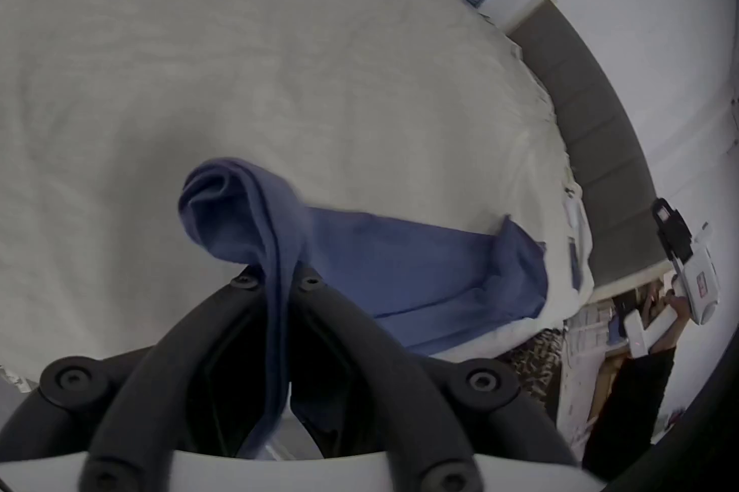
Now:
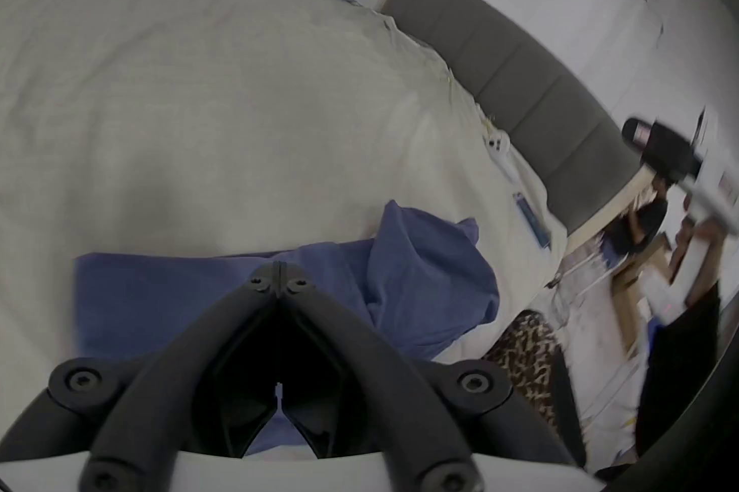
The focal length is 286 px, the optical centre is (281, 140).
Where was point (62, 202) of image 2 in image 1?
[337, 165]
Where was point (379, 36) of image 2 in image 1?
[508, 64]
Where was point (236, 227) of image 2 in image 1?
[432, 206]
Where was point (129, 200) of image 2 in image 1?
[379, 173]
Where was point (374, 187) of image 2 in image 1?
[497, 201]
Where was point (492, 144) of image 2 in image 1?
[567, 191]
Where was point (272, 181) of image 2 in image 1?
[450, 179]
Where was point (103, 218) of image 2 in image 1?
[365, 183]
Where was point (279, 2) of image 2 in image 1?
[440, 10]
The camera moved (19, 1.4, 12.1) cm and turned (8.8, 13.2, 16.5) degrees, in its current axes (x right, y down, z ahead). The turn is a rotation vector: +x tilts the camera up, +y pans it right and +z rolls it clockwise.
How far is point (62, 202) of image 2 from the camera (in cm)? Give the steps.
Match in image 1: (337, 165)
Lens distortion: too large to triangulate
Estimated depth: about 19.4 cm
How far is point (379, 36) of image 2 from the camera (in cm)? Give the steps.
Match in image 1: (508, 64)
Lens distortion: too large to triangulate
Estimated depth: about 83.2 cm
